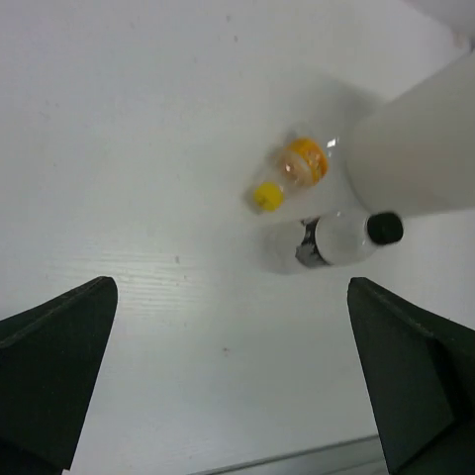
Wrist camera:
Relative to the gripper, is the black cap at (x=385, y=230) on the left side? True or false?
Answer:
false
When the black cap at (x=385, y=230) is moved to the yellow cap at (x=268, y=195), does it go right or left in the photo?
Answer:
left
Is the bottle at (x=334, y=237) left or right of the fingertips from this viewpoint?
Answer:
right
